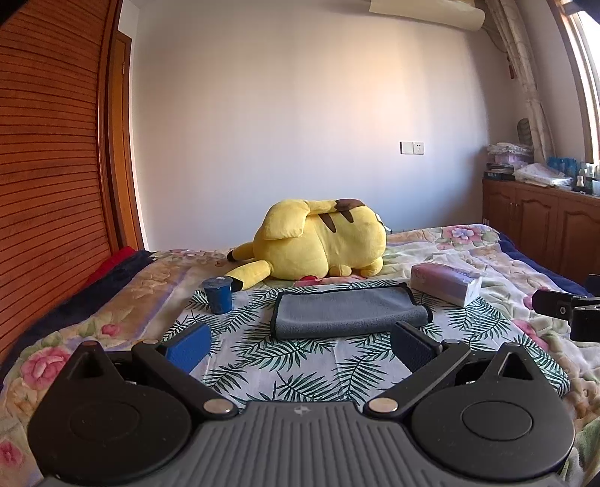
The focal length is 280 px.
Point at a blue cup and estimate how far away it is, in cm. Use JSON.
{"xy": [217, 288], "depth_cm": 53.9}
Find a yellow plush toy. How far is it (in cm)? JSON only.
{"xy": [334, 237], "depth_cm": 75.2}
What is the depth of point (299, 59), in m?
1.43
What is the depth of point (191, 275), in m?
0.79
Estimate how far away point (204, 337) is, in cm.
13.0
